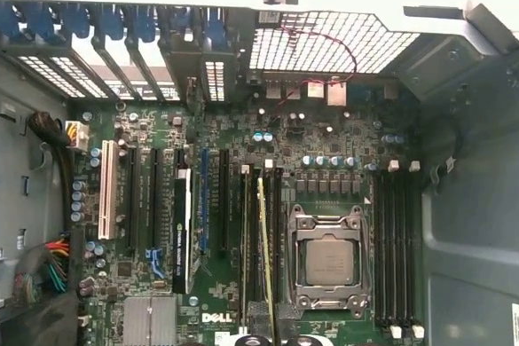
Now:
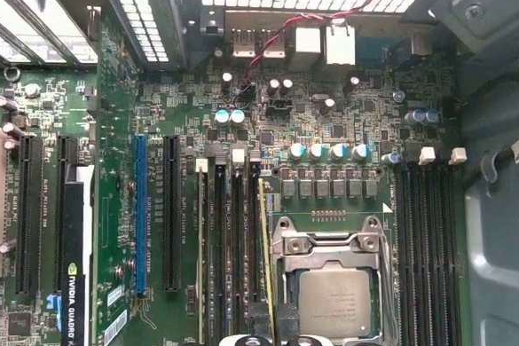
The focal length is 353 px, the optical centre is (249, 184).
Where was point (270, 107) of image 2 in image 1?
[289, 132]
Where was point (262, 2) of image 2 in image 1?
[287, 67]
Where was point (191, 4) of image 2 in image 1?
[242, 68]
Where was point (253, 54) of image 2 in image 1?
[279, 97]
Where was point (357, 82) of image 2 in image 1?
[348, 115]
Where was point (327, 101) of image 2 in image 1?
[328, 128]
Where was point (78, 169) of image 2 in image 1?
[179, 170]
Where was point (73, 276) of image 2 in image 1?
[179, 231]
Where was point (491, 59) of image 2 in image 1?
[434, 105]
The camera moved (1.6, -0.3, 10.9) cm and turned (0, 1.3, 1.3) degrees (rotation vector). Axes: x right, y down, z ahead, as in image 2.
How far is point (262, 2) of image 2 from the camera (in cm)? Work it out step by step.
In image 1: (287, 67)
Lens distortion: small
Corrected for the turn = (287, 67) rotated by (0, -1.3, -1.3) degrees = (276, 67)
Shift in y = 67 − 2 = 65 px
Pixels from centre = 67 − 184 = -117 px
Depth = (focal length × move down − pixels from centre × move ahead) ÷ shift = (353 × (-0.3) − (-117) × 10.9) ÷ 65 = (-105.9 − (-1275.3)) ÷ 65 = 1169.4 ÷ 65 = 18.0 cm
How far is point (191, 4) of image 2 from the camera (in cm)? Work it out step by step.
In image 1: (242, 68)
Lens distortion: small
Corrected for the turn = (242, 68) rotated by (0, -1.3, -1.3) degrees = (231, 68)
Shift in y = 68 − 4 = 64 px
Pixels from centre = 68 − 184 = -116 px
Depth = (focal length × move down − pixels from centre × move ahead) ÷ shift = (353 × (-0.3) − (-116) × 10.9) ÷ 64 = (-105.9 − (-1264.4)) ÷ 64 = 1158.5 ÷ 64 = 18.1 cm
